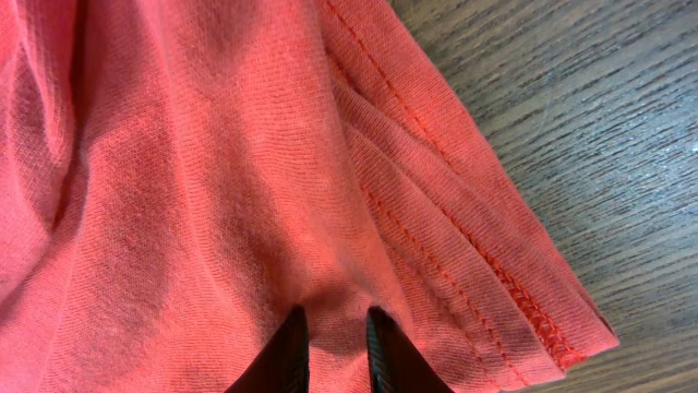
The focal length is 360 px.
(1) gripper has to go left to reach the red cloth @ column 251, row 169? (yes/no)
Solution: Yes.
